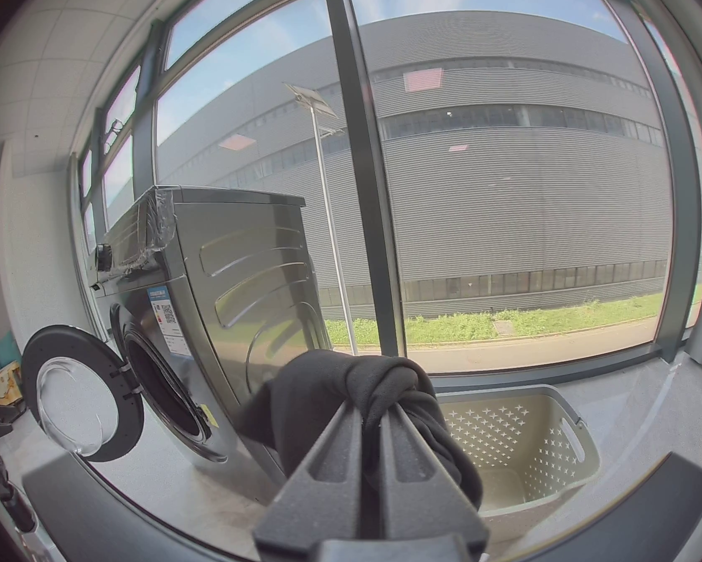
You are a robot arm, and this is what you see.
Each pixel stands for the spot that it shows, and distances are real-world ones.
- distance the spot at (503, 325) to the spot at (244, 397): 851 millimeters
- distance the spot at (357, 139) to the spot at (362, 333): 714 millimeters
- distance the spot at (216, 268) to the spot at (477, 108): 827 millimeters
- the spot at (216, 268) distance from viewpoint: 306 millimeters
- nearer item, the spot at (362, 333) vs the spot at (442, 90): the spot at (442, 90)
